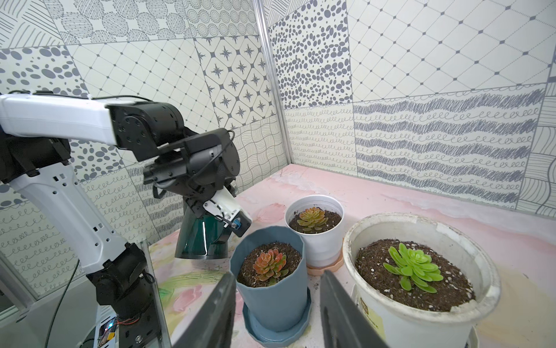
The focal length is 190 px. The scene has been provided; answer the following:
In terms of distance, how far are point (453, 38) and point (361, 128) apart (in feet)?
1.025

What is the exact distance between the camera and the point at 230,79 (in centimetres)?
82.5

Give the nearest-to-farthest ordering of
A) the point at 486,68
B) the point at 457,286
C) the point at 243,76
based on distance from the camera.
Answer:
the point at 457,286, the point at 486,68, the point at 243,76

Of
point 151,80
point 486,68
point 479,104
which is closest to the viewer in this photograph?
point 486,68

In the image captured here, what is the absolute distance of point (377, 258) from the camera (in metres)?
0.306

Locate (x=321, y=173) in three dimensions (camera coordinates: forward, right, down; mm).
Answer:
(859, 205, 14)

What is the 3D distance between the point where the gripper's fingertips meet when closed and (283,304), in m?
0.255

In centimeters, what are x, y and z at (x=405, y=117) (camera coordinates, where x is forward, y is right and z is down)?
(58.7, 39.3, -14.9)

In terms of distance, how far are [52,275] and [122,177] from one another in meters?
0.319

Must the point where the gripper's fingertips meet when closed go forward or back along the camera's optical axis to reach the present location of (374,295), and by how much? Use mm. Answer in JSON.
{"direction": "forward", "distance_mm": 131}

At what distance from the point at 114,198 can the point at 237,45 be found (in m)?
0.712

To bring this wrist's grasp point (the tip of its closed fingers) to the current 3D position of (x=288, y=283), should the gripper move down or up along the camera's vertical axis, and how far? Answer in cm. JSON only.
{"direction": "down", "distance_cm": 10.8}

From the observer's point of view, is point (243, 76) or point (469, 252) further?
point (243, 76)

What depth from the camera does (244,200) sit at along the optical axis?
0.813 m

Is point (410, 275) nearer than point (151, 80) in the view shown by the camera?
Yes

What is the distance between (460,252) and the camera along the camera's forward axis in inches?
10.51

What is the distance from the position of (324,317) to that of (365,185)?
0.681 meters

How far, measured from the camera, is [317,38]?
27.97 inches

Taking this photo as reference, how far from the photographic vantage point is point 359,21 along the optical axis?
23.14 inches

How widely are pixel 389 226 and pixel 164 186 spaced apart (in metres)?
0.374

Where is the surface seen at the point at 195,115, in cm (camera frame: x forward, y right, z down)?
(75.8, -31.2, -19.8)

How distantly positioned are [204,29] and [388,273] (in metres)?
0.891

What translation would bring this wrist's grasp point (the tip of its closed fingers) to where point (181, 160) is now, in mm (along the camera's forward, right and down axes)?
(191, -138, -63)

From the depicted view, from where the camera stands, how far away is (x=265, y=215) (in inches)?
26.92

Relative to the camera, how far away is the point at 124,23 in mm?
590

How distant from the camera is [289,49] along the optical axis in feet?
2.698

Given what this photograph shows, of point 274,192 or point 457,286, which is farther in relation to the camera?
point 274,192
